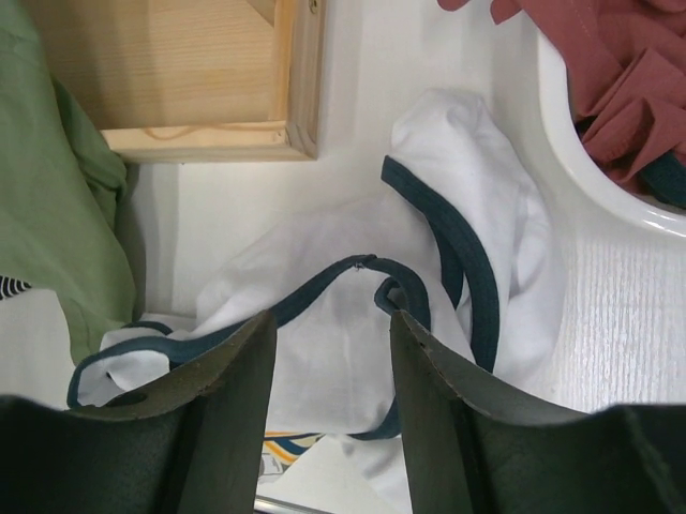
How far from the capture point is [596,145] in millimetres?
200

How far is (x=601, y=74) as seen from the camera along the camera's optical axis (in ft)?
0.648

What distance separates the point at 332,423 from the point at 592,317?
6.84 inches

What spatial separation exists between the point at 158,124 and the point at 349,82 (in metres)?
0.183

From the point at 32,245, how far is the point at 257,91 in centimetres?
22.8

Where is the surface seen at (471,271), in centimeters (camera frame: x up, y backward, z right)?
(-0.6, -25.2, 7.7)

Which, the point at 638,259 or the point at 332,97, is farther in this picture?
the point at 332,97

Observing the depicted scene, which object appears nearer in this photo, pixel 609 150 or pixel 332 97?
pixel 609 150

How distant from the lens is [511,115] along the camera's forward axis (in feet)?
0.909

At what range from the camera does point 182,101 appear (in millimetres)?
368

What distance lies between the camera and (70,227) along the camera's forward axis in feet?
1.094

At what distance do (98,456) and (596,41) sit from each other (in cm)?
23.8

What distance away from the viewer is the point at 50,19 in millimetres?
425

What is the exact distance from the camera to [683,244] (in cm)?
24.4

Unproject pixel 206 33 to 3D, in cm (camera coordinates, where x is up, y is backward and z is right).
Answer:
(19.6, -35.9, -11.8)

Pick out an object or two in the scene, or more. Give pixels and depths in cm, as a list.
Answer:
- navy-trimmed strap (323, 283): 24.7 cm

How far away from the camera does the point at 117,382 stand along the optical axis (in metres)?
0.283

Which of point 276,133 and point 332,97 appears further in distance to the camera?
point 332,97
